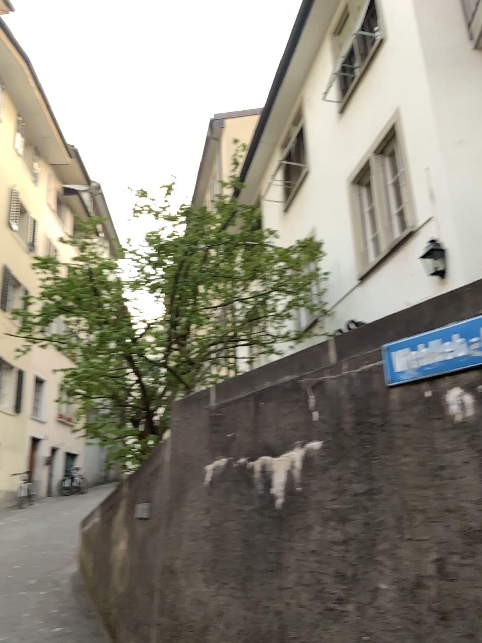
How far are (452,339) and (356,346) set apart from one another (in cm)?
55

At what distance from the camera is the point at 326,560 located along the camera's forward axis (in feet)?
8.63

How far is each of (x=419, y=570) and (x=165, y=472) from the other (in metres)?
2.41

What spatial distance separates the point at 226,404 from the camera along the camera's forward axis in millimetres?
3701

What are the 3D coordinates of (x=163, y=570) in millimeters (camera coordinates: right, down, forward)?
(-571, 1813, 3906)

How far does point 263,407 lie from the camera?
335 cm

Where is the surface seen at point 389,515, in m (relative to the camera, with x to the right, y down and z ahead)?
(0.66, 0.87, 2.40)

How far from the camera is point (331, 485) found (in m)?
2.73

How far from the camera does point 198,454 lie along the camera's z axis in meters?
3.87

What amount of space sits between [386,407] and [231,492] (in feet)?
4.37

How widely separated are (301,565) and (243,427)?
96 cm

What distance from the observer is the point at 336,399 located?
2.85 meters

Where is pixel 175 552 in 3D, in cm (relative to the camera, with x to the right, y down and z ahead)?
(-47, 164, 381)

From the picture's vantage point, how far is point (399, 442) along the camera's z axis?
2.45 metres

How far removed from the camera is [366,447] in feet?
8.55

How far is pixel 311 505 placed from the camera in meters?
2.81
